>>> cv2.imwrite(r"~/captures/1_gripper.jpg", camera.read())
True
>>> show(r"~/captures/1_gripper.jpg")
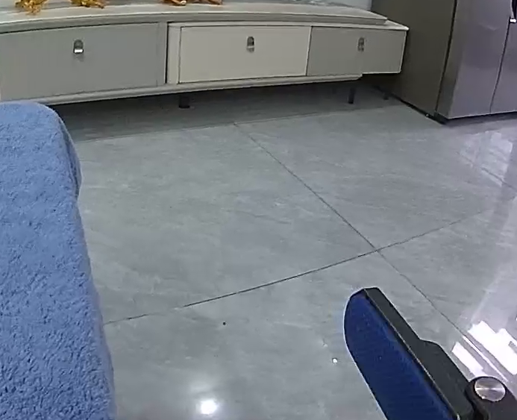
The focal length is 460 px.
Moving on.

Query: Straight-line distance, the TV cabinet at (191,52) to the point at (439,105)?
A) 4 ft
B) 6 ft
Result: A
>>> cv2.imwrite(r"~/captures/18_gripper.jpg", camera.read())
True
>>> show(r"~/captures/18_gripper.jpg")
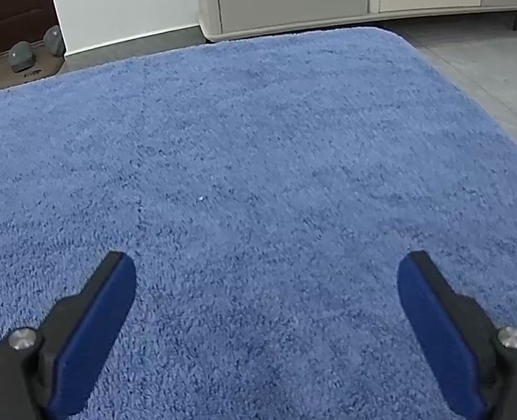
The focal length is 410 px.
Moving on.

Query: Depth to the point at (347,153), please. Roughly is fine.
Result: 1 ft
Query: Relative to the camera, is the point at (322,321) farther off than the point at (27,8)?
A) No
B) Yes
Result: A
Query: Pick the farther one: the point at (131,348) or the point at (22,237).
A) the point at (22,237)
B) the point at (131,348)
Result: A
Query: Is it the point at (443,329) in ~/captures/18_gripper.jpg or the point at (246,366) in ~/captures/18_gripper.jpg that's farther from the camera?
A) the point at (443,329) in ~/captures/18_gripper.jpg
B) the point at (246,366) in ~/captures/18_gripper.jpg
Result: B
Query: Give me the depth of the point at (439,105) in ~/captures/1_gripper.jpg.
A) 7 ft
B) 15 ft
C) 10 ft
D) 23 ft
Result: A
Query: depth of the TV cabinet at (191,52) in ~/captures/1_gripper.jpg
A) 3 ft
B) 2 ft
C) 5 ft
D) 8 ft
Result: C
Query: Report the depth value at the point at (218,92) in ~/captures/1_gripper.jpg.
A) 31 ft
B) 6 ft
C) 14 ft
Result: B
